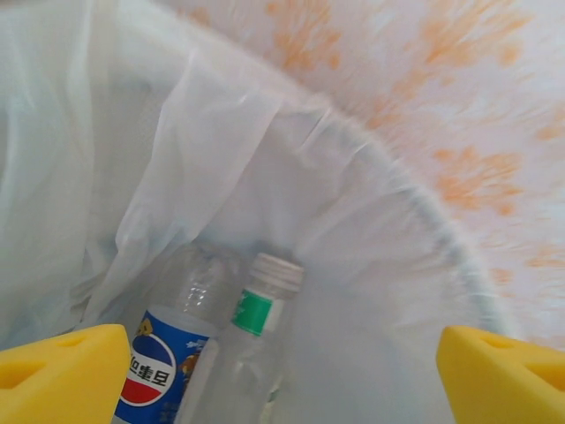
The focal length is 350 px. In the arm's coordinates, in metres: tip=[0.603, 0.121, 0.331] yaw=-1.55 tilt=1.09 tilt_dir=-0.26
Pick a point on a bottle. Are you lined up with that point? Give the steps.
Bottle: at (197, 291)
Where the gripper would land if lowered straight down: (153, 398)
Error right in the image ≈ 0.016 m
Error up in the image ≈ 0.074 m
Image right, in the arm's axes = (cos(yaw), sin(yaw)) = (cos(-1.55), sin(-1.55)) = (0.021, -1.000)
Image up, in the arm's axes = (-sin(yaw), cos(yaw)) = (1.000, 0.021)
Move = error right * image right + error up * image up = 0.016 * (0.021, -1.000) + 0.074 * (1.000, 0.021) = (0.074, -0.014) m
Target = tip + move = (0.603, 0.121) + (0.074, -0.014) = (0.677, 0.107) m
Length of the move = sqrt(0.074^2 + (-0.014)^2) = 0.075 m
Lined up (within 0.02 m)? 0.075 >= 0.02, so no
